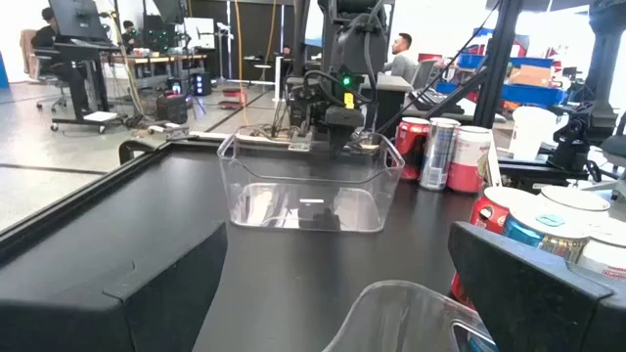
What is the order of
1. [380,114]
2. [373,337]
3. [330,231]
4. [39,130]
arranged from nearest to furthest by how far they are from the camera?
[373,337]
[330,231]
[380,114]
[39,130]

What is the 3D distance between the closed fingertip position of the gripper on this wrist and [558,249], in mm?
186

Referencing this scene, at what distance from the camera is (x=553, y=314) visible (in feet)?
0.222

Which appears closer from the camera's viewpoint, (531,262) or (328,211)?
(531,262)

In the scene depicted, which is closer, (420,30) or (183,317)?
(183,317)

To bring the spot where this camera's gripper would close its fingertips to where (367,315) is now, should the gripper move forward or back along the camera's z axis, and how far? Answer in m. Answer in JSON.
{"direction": "forward", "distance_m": 0.171}

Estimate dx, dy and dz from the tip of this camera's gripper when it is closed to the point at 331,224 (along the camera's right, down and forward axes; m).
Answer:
(0.012, 0.045, 0.345)

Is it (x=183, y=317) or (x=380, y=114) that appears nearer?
(x=183, y=317)

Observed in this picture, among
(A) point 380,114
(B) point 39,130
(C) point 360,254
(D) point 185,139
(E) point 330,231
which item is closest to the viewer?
(C) point 360,254

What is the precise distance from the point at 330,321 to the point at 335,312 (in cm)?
1.3

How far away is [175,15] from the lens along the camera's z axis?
3.787 m

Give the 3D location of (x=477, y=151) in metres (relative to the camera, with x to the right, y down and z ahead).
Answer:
(0.300, -0.053, 0.584)

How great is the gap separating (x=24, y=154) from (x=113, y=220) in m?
3.220

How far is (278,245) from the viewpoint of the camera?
409 mm

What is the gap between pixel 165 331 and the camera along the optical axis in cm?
6.9

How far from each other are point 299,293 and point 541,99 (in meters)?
4.862

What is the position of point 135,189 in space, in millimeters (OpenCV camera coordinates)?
(-310, 17, 542)

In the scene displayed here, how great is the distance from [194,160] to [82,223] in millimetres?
291

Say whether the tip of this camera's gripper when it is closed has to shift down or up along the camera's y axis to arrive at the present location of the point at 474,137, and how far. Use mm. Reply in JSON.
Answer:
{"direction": "up", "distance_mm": 97}

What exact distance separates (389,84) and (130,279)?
3.830 feet

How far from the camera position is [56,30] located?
3.322 m

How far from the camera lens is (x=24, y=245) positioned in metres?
0.380

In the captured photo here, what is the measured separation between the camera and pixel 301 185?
1.390 ft

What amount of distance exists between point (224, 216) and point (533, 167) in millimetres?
741

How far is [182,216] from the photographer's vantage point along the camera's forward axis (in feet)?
1.529

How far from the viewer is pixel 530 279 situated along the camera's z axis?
73 mm

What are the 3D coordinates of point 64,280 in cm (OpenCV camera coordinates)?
(-26.5, 10.6, 33.0)
